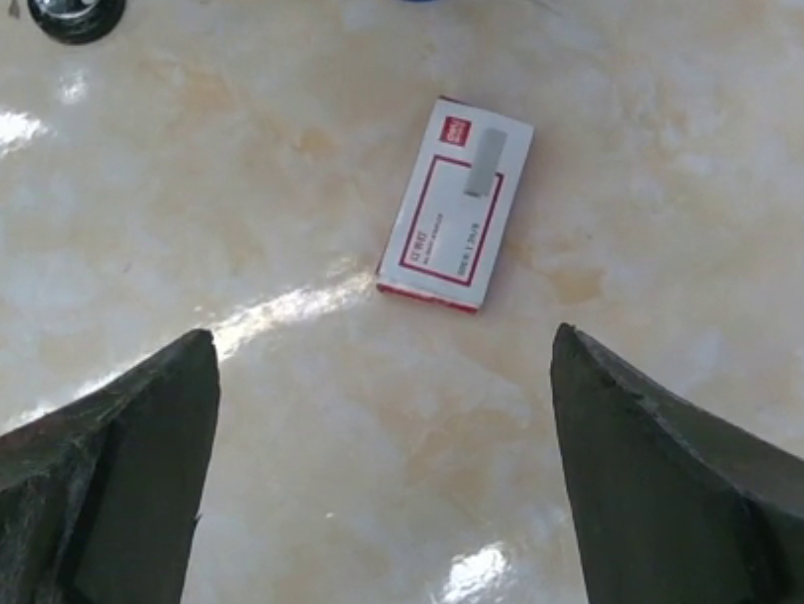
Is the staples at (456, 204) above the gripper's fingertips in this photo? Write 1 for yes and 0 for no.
1.

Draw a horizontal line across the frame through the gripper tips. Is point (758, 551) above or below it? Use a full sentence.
In the frame, point (758, 551) is below the gripper tips.

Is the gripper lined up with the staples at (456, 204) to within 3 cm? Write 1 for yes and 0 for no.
0

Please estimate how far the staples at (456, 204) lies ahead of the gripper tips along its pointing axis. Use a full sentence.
Along where the gripper points, the separation between its tips and the staples at (456, 204) is 11.1 cm.

